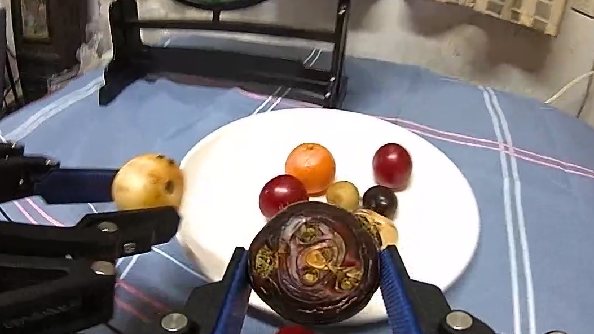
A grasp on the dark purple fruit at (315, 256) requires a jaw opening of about 4.2 cm.
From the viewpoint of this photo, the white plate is 32.0 cm away.
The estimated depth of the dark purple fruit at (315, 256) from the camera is 10.6 cm.
